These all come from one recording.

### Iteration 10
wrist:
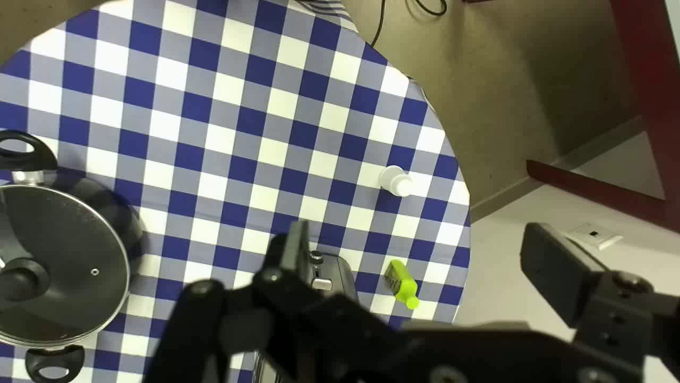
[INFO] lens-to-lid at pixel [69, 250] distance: 523 mm
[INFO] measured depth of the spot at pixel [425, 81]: 1376 mm

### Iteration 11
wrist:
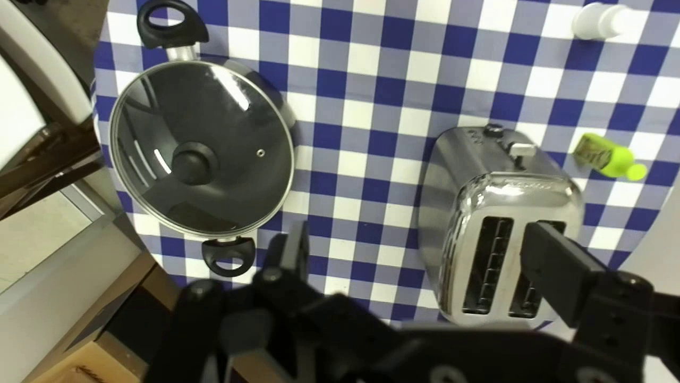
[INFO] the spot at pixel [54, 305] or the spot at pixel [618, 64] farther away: the spot at pixel [54, 305]
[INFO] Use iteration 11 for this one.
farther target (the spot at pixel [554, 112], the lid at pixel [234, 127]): the spot at pixel [554, 112]
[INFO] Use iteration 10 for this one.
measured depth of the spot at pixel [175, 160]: 624 mm
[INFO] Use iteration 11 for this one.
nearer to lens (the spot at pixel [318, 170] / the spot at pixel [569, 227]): the spot at pixel [569, 227]
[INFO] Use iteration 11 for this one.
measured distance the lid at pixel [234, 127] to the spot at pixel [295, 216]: 217 mm
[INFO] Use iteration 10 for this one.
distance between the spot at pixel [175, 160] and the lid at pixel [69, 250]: 191 mm
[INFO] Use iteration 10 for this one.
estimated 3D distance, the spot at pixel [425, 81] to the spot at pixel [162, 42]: 993 mm
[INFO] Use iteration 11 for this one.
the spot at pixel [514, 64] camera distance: 541 mm
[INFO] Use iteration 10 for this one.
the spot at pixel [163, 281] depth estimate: 671 mm
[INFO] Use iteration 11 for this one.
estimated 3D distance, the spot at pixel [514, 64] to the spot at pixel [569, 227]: 245 mm
